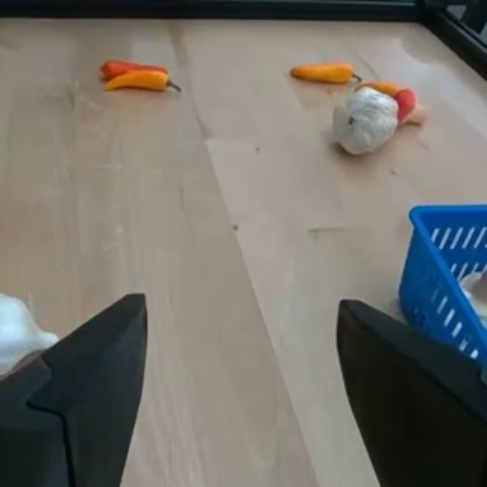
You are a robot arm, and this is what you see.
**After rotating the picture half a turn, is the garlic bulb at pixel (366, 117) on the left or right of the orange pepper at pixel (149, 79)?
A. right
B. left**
B

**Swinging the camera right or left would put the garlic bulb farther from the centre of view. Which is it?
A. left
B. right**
A

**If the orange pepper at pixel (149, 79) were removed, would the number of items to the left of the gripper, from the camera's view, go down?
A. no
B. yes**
B

